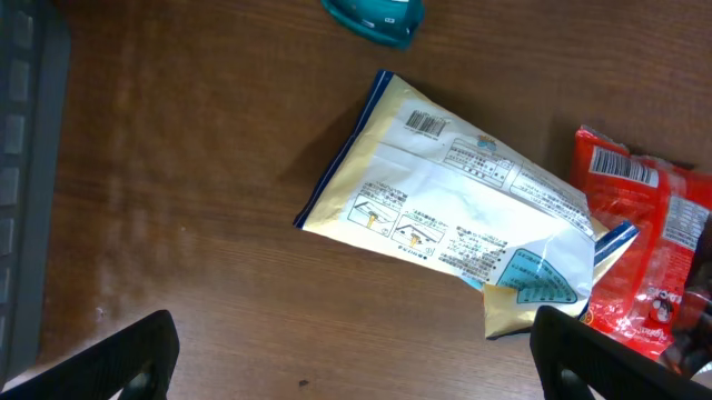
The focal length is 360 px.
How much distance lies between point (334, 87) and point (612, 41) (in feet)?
0.71

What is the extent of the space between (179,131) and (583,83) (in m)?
0.32

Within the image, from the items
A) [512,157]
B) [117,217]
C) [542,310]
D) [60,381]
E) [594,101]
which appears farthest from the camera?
[117,217]

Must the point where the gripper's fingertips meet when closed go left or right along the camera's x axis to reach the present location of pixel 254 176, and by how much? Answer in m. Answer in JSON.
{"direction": "left", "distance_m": 0.082}

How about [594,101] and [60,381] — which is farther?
[594,101]

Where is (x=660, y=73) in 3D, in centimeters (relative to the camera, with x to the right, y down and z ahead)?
(23.2, -9.7, 27.3)

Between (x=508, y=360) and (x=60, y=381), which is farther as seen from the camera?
(x=508, y=360)

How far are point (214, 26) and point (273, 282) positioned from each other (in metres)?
0.21

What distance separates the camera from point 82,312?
308mm

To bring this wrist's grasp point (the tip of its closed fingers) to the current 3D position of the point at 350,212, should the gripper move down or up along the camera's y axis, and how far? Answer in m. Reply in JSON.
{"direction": "up", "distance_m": 0.026}

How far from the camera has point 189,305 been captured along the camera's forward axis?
0.994 feet

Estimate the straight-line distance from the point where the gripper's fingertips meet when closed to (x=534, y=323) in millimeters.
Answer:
48

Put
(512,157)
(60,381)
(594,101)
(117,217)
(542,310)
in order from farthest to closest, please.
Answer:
(117,217), (594,101), (512,157), (542,310), (60,381)

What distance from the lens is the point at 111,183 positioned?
0.976ft

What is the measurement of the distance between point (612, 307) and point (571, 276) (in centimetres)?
5.6

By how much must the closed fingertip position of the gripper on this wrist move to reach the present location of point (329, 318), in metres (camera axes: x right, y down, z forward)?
(-0.022, 0.064, 0.203)

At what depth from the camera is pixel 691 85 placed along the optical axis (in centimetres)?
27.3

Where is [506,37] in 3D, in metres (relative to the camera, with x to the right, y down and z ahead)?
(0.115, -0.126, 0.277)

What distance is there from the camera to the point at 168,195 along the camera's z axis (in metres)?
0.30

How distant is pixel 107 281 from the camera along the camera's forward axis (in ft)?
1.00

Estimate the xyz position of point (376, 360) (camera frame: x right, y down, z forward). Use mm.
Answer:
(16, 133, 300)

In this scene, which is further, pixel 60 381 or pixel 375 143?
pixel 375 143

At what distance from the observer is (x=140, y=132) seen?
0.29 m

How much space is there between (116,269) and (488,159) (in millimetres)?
310

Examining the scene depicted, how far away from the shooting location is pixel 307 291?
0.30 m

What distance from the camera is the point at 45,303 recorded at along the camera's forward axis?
1.010 feet

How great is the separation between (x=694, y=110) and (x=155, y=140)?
425 millimetres
